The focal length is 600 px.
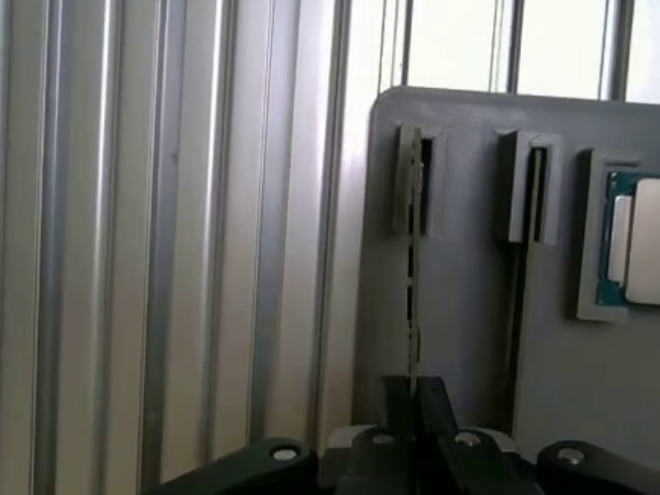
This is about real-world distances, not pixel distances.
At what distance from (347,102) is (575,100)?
3.14 inches

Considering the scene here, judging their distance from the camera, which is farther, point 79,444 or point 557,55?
point 79,444

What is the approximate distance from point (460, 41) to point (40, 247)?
17.0 cm

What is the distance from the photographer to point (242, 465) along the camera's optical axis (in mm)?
99

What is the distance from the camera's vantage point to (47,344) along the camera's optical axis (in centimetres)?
22.6

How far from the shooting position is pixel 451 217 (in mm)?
205

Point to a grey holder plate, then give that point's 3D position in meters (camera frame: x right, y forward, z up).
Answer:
[560,400], at (0.082, 0.208, -0.054)

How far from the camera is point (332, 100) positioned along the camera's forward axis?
0.21m

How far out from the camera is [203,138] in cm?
21.6

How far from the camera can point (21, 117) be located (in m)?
0.22

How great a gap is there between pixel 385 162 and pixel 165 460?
5.37 inches

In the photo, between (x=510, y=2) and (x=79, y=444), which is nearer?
(x=510, y=2)

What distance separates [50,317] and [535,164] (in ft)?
0.59

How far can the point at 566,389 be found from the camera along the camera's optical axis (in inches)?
8.18

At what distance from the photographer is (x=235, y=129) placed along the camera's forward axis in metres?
0.22

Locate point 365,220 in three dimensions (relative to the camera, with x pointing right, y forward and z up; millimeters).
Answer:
(13, 211, 10)

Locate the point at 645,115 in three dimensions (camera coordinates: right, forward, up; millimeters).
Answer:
(110, 199, 46)
